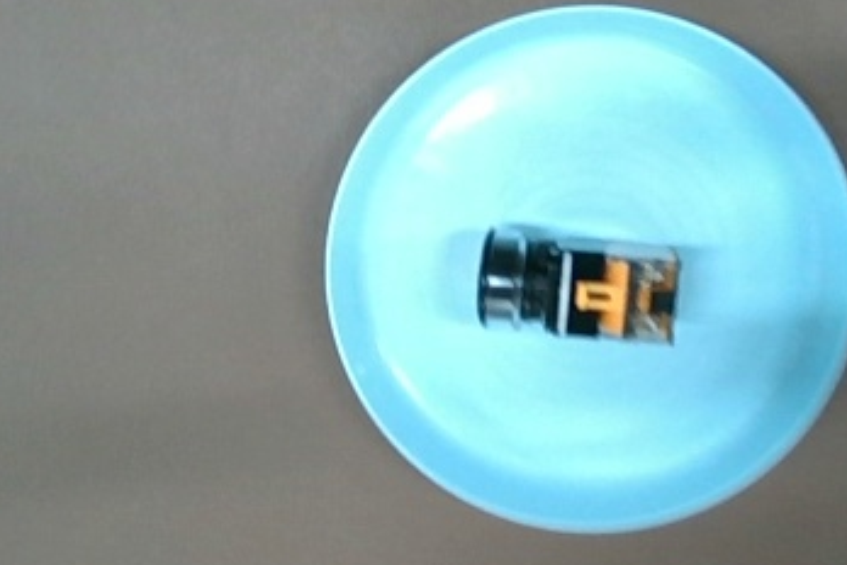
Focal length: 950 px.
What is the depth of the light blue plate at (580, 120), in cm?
33.9
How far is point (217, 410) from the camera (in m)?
0.364
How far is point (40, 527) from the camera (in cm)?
37.8
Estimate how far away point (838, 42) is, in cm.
32.5
